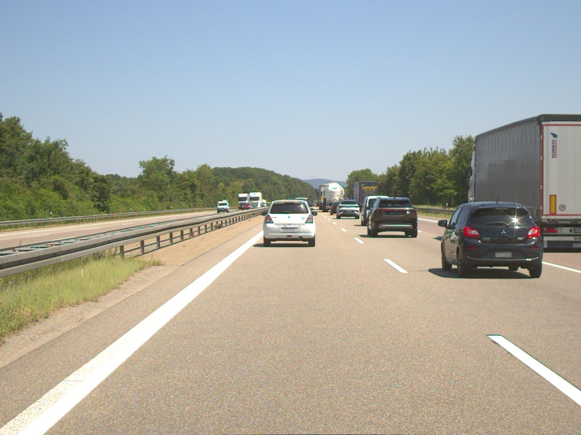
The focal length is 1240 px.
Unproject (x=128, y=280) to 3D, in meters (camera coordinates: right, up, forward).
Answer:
(-2.89, -1.11, 22.25)

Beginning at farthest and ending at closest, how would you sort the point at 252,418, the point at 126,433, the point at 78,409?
the point at 78,409 → the point at 252,418 → the point at 126,433

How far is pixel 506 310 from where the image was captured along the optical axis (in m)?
17.3

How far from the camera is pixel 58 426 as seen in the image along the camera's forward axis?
27.5ft

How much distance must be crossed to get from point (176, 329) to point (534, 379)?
5225 millimetres

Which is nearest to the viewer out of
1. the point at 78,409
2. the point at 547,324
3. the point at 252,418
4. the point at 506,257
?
the point at 252,418

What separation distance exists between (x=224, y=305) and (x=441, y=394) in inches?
327

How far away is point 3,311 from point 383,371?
19.1ft

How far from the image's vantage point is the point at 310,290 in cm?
2048

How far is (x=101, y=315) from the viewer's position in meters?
16.5

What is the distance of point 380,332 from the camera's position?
46.5 feet

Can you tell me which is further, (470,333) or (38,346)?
(470,333)

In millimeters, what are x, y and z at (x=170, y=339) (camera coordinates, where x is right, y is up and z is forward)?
(-1305, -1317, 13516)

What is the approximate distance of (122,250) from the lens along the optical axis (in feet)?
95.1

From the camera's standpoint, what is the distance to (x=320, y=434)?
8.07 m

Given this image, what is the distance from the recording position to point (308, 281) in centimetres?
2323

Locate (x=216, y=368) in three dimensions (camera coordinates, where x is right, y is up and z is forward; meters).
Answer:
(-0.66, -1.35, 11.16)

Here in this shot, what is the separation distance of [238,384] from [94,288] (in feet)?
31.0

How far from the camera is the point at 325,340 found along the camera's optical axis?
44.1 feet

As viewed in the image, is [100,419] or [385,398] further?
[385,398]

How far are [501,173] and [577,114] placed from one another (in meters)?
10.2

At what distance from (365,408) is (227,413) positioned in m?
1.02

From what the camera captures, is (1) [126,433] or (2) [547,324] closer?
(1) [126,433]
